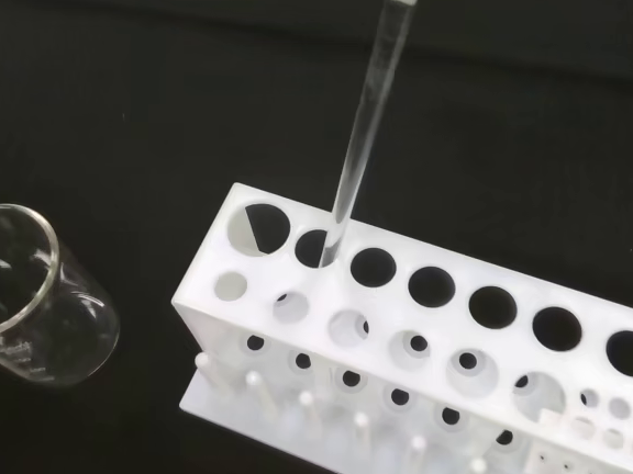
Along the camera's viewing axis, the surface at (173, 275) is 42.0 cm out.
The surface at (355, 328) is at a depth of 31.4 cm.
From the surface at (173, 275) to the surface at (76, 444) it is 10.9 cm.
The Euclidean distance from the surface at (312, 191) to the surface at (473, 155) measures 11.1 cm.
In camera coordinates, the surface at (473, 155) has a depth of 44.9 cm.
